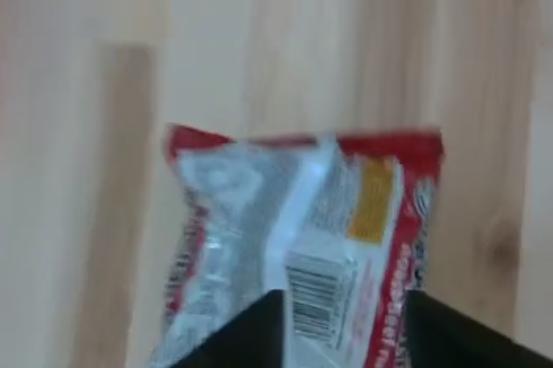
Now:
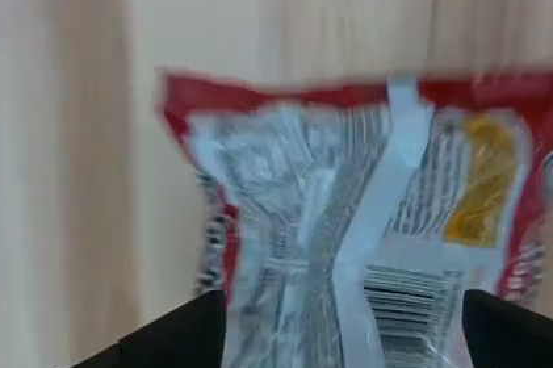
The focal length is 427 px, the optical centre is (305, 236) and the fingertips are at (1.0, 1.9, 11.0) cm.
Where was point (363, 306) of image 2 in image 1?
[283, 280]
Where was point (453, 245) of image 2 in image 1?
[352, 240]
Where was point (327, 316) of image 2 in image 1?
[256, 283]
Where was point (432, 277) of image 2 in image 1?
[336, 264]
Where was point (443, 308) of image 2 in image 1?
[344, 288]
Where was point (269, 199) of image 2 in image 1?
[226, 202]
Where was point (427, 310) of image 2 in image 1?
[332, 289]
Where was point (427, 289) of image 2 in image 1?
[332, 273]
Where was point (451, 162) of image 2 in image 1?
[349, 184]
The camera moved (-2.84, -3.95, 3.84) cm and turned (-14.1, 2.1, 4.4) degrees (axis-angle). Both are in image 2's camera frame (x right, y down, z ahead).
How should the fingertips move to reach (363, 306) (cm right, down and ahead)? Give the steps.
In image 1: (283, 280)
Lens distortion: small
Without the rotation = (283, 280) rotated by (14.1, -2.1, -4.4) degrees = (266, 177)
Disparity in y = 177 − 306 = -129 px
Pixels from centre = 177 − 236 = -59 px
Depth = (focal length × move down − pixels from centre × move ahead) ÷ disparity = (427 × (-3.95) − (-59) × 3.84) ÷ (-129) = (-1686.65 − (-226.56)) ÷ (-129) = -1460.09 ÷ (-129) = 11.3 cm
Right of the camera = (x − centre x) × depth ÷ focal length = (363 − 305) × 11.3 ÷ 427 = 1.5 cm
Down from the camera = (y − centre y) × depth ÷ focal length = (306 − 236) × 11.3 ÷ 427 = 1.9 cm
Offset = (right, down, depth) − fingertips = (1.5, 1.9, 11.3) − (1.0, 1.9, 11.0) = (0.5, 0.0, 0.3) cm
Is that point where the fingertips would close? yes
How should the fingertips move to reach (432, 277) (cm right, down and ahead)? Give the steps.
In image 1: (336, 264)
Lens distortion: small
Without the rotation = (336, 264) rotated by (14.1, -2.1, -4.4) degrees = (319, 156)
Disparity in y = 156 − 277 = -121 px
Pixels from centre = 156 − 236 = -80 px
Depth = (focal length × move down − pixels from centre × move ahead) ÷ disparity = (427 × (-3.95) − (-80) × 3.84) ÷ (-121) = (-1686.65 − (-307.2)) ÷ (-121) = -1379.45 ÷ (-121) = 11.4 cm
Right of the camera = (x − centre x) × depth ÷ focal length = (432 − 305) × 11.4 ÷ 427 = 3.4 cm
Down from the camera = (y − centre y) × depth ÷ focal length = (277 − 236) × 11.4 ÷ 427 = 1.1 cm
Offset = (right, down, depth) − fingertips = (3.4, 1.1, 11.4) − (1.0, 1.9, 11.0) = (2.4, -0.8, 0.4) cm
Is that point where the fingertips would close? maybe
